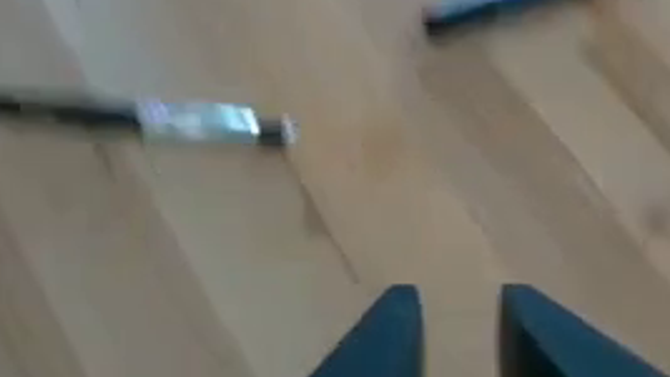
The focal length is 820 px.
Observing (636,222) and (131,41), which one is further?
(131,41)

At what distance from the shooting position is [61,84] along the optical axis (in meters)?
0.304

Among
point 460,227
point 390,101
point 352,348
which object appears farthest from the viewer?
point 390,101

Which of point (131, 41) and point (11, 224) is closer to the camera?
point (11, 224)

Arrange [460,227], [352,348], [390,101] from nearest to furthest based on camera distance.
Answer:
[352,348], [460,227], [390,101]

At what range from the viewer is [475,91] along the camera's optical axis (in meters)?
0.302

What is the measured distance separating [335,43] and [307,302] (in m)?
0.101

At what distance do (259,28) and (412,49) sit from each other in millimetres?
58

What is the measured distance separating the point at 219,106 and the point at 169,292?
70mm

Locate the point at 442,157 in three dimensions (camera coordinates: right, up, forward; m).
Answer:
(0.039, 0.011, 0.292)

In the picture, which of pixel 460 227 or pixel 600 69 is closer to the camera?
pixel 460 227

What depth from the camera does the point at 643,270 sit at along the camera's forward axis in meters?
0.274

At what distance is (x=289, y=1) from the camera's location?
12.53 inches

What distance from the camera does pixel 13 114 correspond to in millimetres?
299

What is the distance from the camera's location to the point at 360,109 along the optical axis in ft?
0.983

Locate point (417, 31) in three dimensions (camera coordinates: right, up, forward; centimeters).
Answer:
(3.2, 6.0, 31.3)

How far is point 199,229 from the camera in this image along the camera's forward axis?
0.922 feet

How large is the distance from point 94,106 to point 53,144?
0.019m

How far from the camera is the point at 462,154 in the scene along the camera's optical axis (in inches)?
11.50

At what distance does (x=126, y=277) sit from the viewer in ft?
0.901

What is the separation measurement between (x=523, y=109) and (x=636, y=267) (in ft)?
0.231

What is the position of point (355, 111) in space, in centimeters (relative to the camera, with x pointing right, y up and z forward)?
(0.8, 2.8, 29.9)

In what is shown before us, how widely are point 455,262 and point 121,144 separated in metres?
0.124
